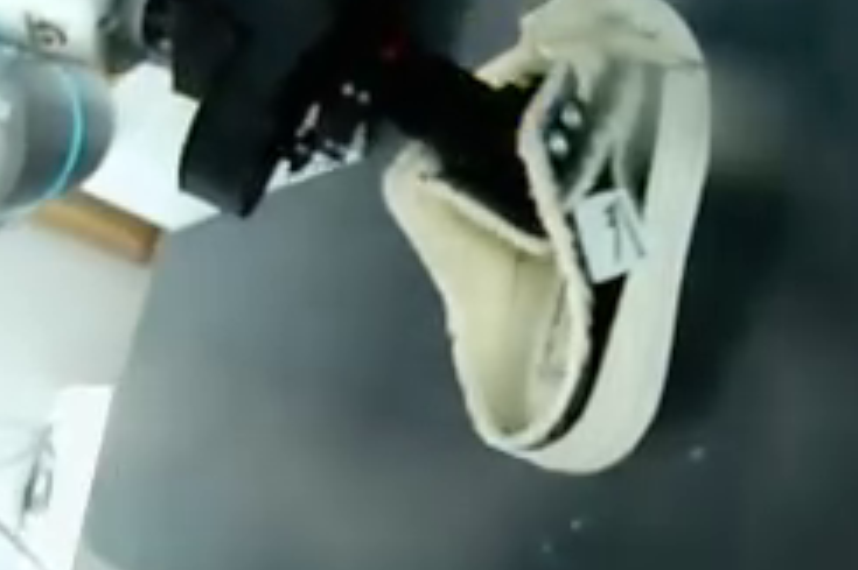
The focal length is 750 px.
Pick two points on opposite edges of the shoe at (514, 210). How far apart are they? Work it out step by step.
True size: about 14.0 cm
Opposite edges: (383, 185), (688, 245)
Apparent size = sqrt((688 - 383)^2 + (245 - 185)^2) = 311 px
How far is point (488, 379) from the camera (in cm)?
32.7
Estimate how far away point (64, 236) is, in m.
1.512
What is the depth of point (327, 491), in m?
0.465
